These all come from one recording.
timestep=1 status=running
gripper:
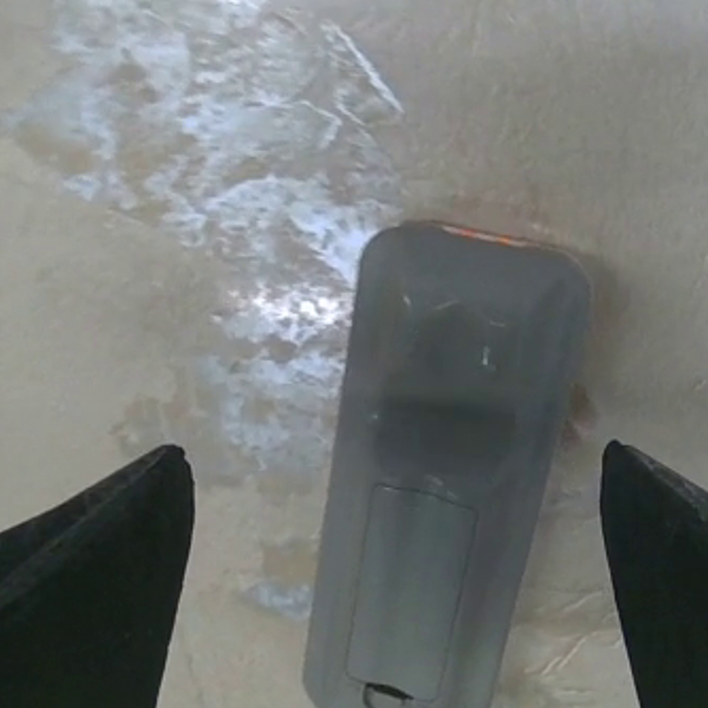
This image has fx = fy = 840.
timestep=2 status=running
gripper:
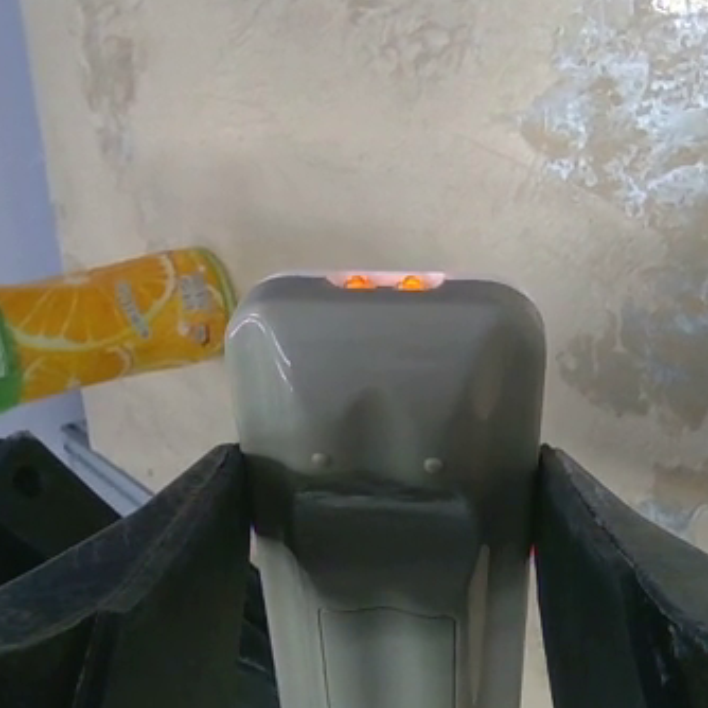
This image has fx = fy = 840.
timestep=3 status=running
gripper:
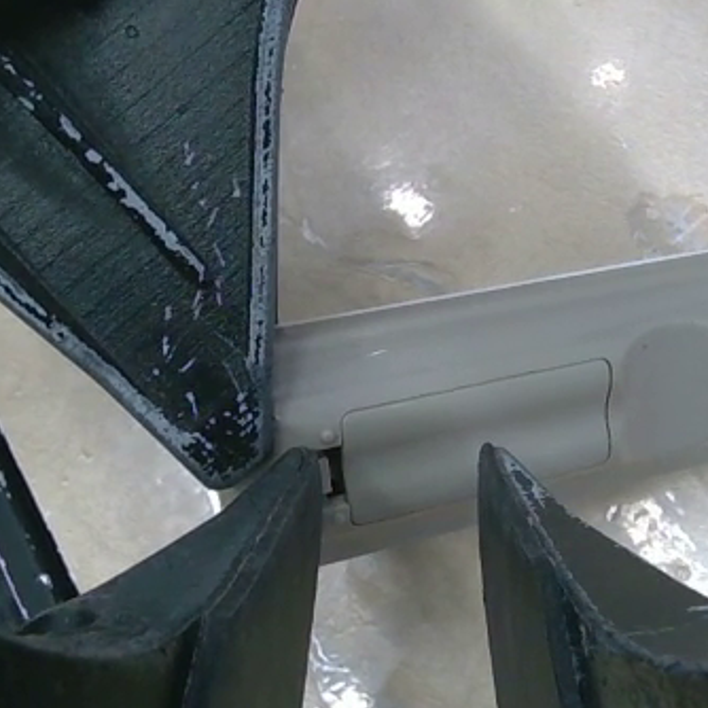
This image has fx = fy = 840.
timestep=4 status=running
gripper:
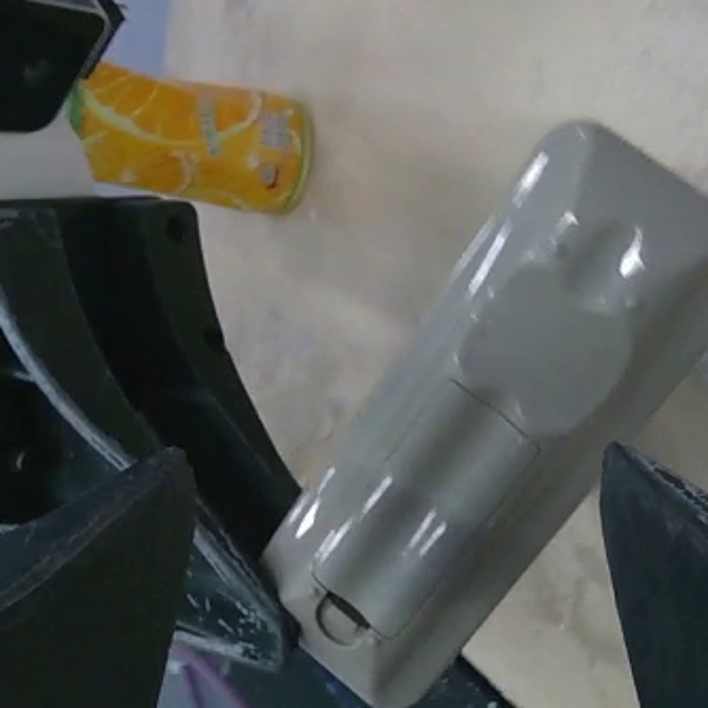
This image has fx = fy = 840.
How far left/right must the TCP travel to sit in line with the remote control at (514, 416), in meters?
Right 0.023 meters
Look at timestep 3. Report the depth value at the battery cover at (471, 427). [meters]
0.157 meters
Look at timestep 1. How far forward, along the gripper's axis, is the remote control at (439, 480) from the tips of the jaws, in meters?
0.015 meters
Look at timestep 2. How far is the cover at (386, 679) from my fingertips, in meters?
0.037 meters
